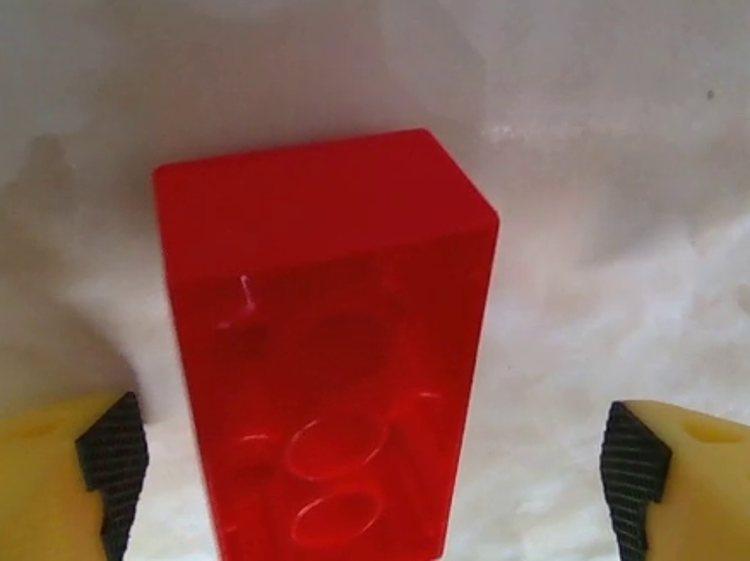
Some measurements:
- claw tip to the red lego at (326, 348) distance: 3.2 centimetres
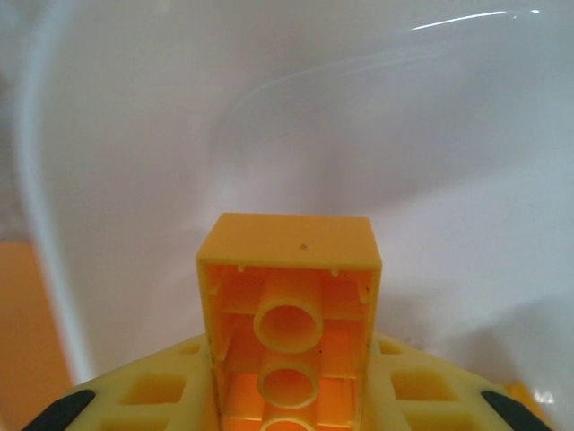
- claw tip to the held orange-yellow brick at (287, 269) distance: 3.4 centimetres
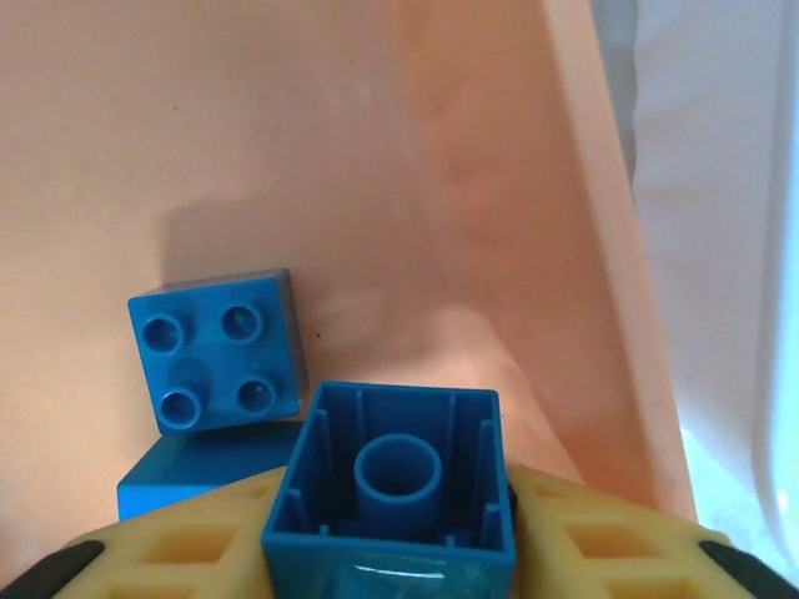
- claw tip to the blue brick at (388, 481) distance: 0.7 centimetres
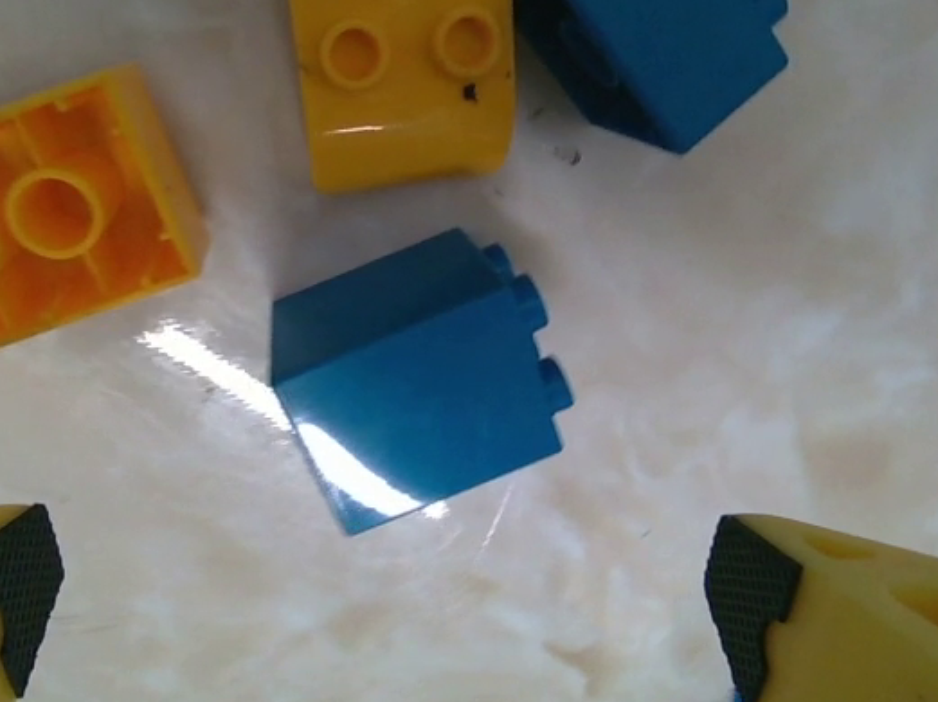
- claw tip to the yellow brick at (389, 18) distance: 7.2 centimetres
